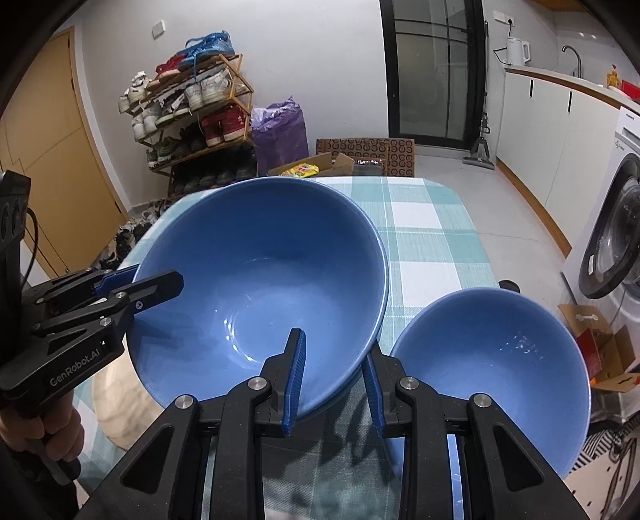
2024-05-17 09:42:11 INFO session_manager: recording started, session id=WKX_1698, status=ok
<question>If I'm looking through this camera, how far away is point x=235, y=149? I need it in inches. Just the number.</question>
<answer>44.1</answer>
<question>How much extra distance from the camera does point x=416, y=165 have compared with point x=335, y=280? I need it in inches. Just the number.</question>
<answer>52.8</answer>
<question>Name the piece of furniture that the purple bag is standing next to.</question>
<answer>The shoe rack</answer>
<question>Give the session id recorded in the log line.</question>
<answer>The session id is WKX_1698.</answer>
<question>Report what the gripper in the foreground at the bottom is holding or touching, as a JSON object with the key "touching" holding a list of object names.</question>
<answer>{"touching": ["large blue bowl"]}</answer>
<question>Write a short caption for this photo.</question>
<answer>Grippers handling blue bowls at a checked table</answer>
